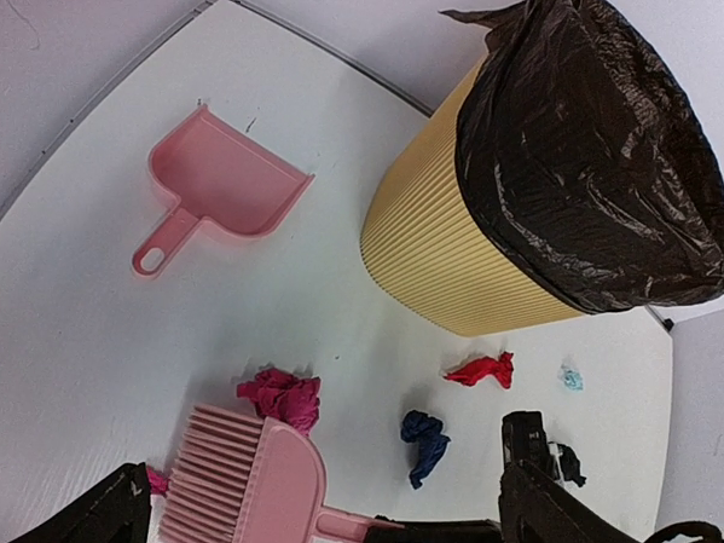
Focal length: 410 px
Distance check: which is farther from the gripper's fingertips, the pink wad or the red scrap at (480, 369)? Answer: The red scrap
In the frame, is the navy scrap at (424, 440) to the right or to the left of the pink wad? Answer: Right
